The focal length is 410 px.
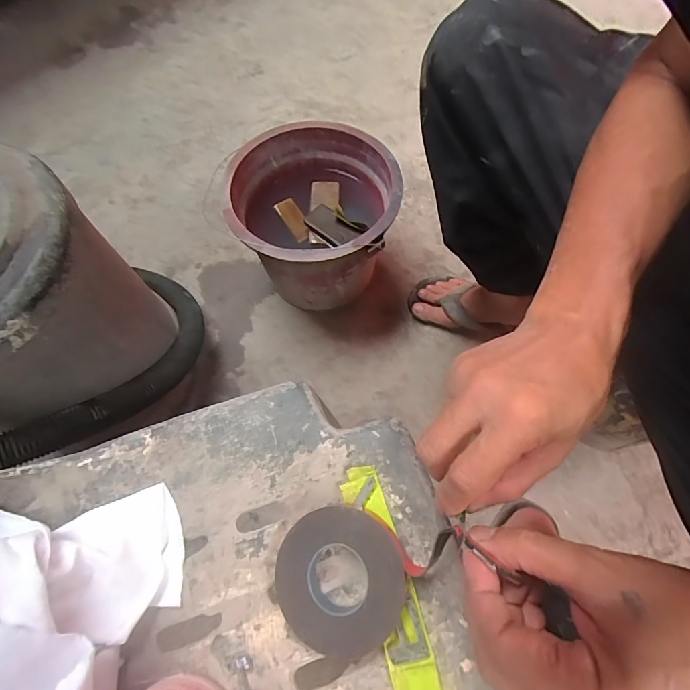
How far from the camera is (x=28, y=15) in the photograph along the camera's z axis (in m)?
0.99

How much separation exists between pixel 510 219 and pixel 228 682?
0.44m

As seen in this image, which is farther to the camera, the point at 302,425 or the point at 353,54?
the point at 353,54

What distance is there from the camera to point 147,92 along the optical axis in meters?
0.97

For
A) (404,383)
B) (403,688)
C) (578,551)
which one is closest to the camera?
(578,551)

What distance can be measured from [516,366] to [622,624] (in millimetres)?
120

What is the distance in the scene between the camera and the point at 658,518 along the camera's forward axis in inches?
24.43

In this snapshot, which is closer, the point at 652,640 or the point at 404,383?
the point at 652,640

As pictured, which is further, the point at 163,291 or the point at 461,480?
the point at 163,291

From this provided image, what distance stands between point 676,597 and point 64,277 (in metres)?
0.51

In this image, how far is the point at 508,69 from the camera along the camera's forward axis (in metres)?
0.33

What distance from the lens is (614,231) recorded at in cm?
26.0

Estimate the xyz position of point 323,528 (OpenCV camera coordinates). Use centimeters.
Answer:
(-1.4, 12.0, 26.7)

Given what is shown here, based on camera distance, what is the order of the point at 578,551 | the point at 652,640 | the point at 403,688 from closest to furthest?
the point at 652,640, the point at 578,551, the point at 403,688

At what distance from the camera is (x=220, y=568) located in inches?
11.14

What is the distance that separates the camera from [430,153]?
431 millimetres

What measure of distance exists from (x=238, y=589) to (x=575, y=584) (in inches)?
8.16

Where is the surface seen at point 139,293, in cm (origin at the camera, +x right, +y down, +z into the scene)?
(-28.8, -7.3, 57.2)

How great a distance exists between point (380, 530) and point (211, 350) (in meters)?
0.57

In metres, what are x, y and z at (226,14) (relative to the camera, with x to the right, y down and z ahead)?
(-0.319, -0.886, 1.097)

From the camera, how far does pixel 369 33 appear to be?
105.3 cm

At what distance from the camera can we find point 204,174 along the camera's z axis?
89.5cm

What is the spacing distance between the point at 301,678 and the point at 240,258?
2.306 ft
